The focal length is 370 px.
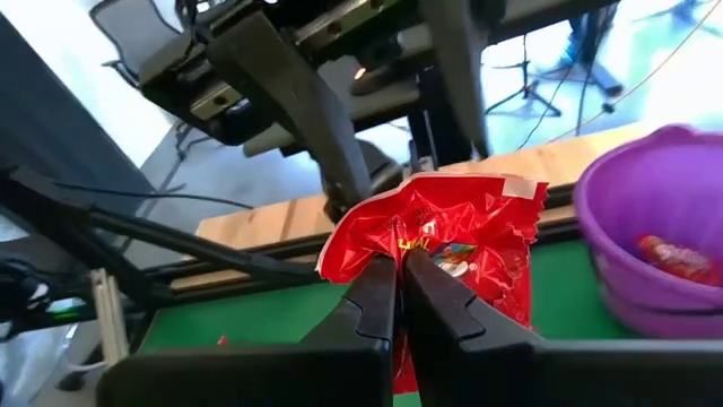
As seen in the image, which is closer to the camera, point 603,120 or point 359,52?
point 359,52

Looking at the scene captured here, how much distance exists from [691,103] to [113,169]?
10.420 ft

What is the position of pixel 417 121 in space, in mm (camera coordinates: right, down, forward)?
(97, -163, 729)

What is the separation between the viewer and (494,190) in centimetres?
11.9

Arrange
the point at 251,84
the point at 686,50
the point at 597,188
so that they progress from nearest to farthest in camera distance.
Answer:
the point at 251,84, the point at 597,188, the point at 686,50

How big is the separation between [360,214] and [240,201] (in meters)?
2.190

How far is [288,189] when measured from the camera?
6.911 ft

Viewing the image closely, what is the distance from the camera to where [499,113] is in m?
2.021

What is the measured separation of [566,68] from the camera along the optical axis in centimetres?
214.7

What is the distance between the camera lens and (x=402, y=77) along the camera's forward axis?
0.698 metres

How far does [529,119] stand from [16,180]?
78.25 inches

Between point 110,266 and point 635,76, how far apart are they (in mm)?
2447

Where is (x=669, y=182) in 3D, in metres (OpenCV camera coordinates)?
(0.277, -0.019, 0.334)

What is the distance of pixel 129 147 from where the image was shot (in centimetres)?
268.0

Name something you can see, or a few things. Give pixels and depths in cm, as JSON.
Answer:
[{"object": "purple bucket", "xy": [668, 235], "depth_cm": 36.1}, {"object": "glossy red candy packet", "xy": [452, 231], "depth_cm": 11.6}]

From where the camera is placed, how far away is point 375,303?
72mm

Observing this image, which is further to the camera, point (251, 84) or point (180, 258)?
point (180, 258)

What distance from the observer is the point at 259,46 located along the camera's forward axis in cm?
13.1
